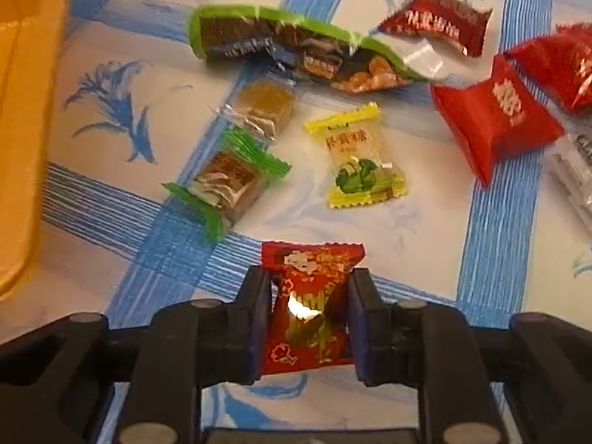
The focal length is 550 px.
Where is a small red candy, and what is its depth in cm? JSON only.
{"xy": [582, 71], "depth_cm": 22.6}
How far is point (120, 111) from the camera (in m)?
0.243
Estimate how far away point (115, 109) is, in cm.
24.4
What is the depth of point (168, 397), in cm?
6.8
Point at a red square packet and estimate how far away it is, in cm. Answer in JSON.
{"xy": [307, 329], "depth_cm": 13.8}
